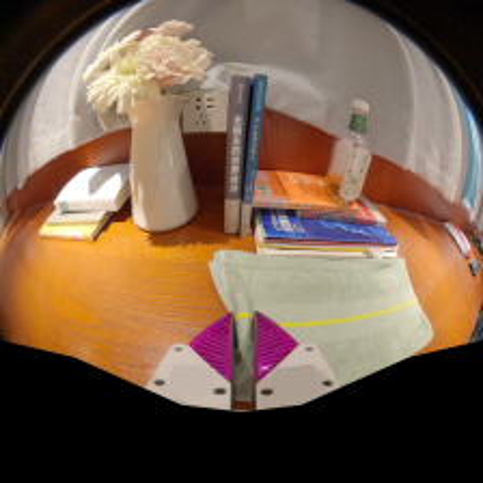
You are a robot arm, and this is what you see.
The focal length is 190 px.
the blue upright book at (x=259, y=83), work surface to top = 233 mm
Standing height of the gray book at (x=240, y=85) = 232 mm
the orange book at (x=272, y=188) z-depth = 332 mm
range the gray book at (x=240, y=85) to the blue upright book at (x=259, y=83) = 23 mm
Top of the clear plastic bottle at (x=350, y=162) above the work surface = 241 mm
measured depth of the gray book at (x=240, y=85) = 161 mm
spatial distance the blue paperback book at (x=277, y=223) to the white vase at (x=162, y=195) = 188 mm
